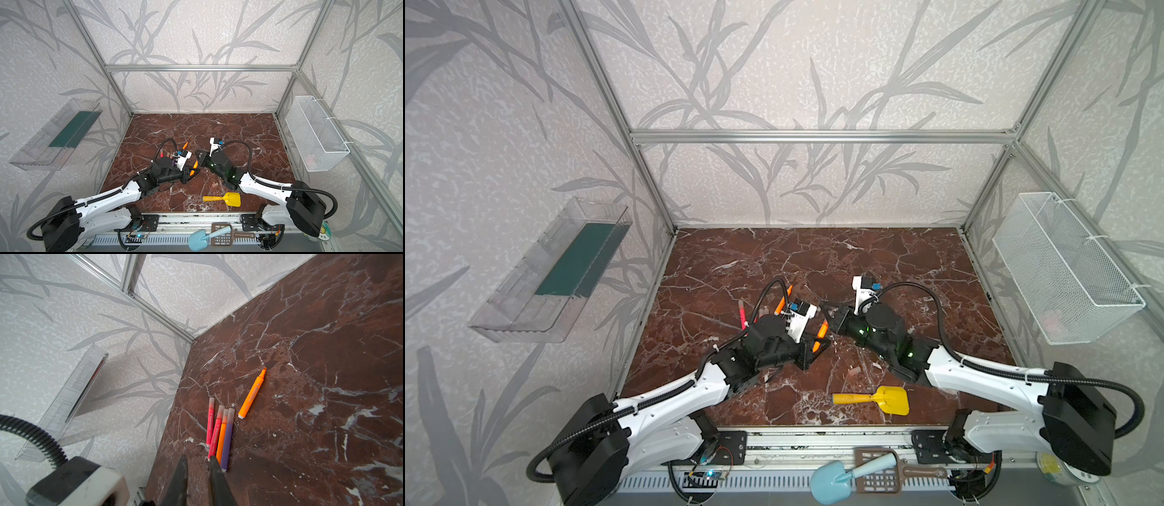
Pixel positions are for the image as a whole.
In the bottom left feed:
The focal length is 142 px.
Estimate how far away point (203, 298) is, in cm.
59.2
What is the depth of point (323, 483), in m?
0.19
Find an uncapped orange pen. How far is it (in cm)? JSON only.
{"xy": [251, 393], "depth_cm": 32.1}
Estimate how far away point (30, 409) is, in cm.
46.2
